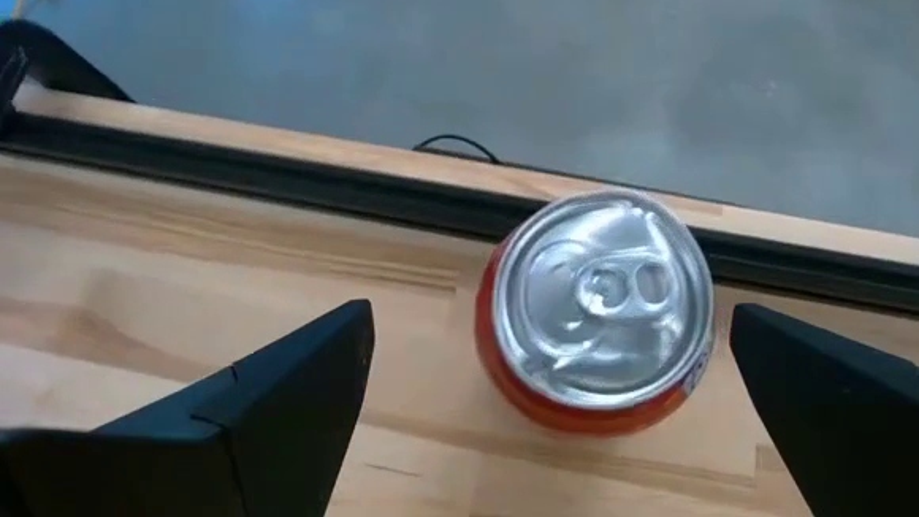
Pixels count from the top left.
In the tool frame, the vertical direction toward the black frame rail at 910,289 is down.
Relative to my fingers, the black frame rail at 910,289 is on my right.
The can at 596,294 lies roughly 1.5 cm from the fingertips.
